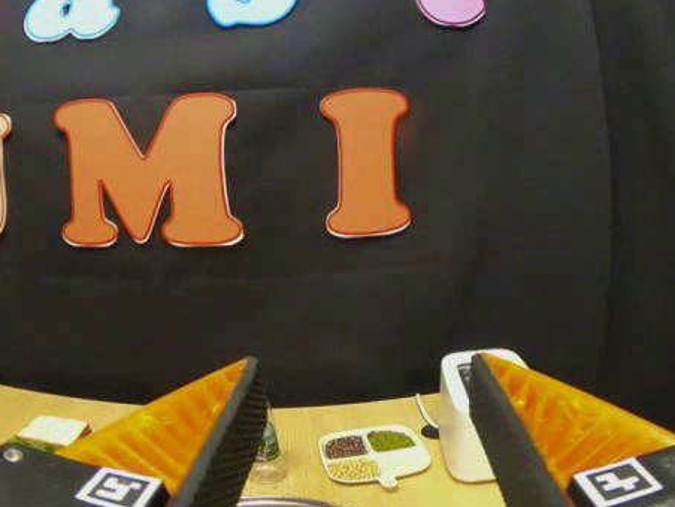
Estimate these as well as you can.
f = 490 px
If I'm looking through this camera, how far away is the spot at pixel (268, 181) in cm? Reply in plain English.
Somewhere near 85.6 cm.
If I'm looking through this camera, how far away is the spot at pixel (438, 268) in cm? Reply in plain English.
It's roughly 91.3 cm from the lens.
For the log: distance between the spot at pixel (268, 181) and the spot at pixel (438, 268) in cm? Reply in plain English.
The distance is about 37.3 cm.
